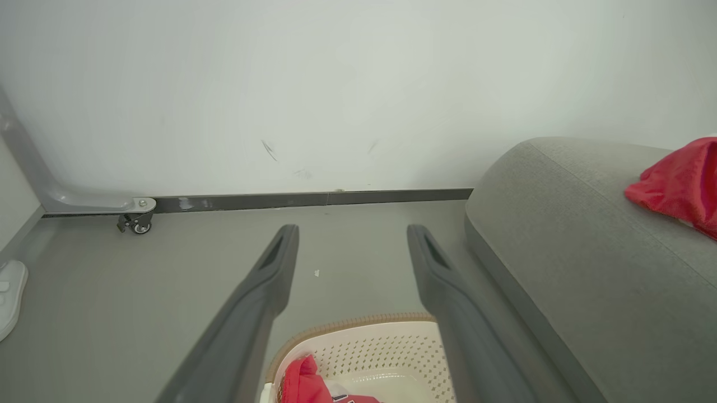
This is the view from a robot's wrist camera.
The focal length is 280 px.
Is the surface at [89, 310] out past 10 inches from the camera? Answer: yes
Is the surface at [383, 275] further away from the camera than the surface at [134, 311]? Answer: yes
Roughly how far is the surface at [89, 310] from the surface at [383, 275] in the actual scene? Answer: about 21.7 inches
what depth is the surface at [529, 303] at Answer: about 20.8 inches
Camera-to-surface at [246, 119] range? Answer: about 22.7 inches
what is distance of the surface at [109, 337] to the camera Answer: about 16.7 inches
How far is it from the surface at [529, 303] over to the surface at [134, 311]? Answer: about 28.7 inches
